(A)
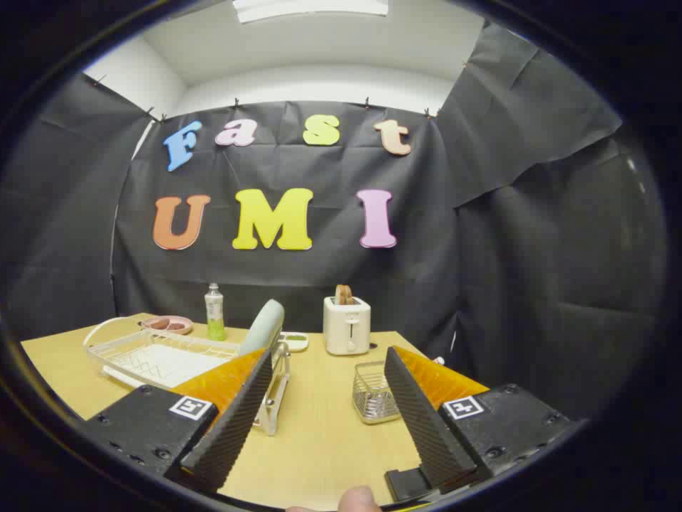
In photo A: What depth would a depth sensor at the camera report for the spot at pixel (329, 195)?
Looks like 95.6 centimetres.
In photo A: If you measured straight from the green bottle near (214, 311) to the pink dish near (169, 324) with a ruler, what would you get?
28.0 centimetres or so.
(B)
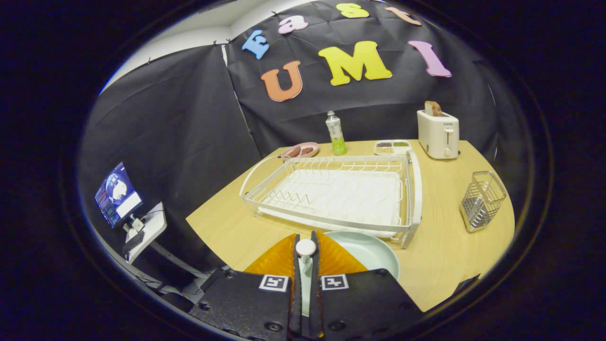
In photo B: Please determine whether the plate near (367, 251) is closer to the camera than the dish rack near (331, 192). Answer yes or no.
Yes.
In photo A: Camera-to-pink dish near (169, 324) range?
It's 66.3 centimetres away.
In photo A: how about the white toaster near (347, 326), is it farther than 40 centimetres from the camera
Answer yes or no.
Yes.
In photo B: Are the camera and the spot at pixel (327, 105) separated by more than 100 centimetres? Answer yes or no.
No.
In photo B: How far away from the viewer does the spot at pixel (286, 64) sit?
About 69.4 centimetres from the camera.
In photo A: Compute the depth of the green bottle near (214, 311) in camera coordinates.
Close to 63.6 centimetres.
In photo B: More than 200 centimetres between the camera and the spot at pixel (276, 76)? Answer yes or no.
No.
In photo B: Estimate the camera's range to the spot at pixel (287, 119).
Somewhere near 93.2 centimetres.
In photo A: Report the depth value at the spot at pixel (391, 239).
I'd say 96.2 centimetres.
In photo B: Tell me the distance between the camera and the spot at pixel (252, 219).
Estimated at 39.9 centimetres.
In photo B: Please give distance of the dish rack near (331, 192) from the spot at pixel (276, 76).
I'd say 90.0 centimetres.
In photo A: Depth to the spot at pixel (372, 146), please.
It's roughly 98.1 centimetres from the lens.
